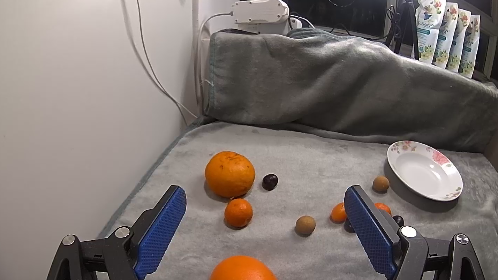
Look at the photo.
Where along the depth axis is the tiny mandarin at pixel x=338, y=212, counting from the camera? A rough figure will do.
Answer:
About 261mm.
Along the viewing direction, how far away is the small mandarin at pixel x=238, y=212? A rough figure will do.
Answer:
About 244mm.
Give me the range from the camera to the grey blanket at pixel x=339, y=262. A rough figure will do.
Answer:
About 205mm.
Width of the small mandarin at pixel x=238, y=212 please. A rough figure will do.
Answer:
About 35mm.
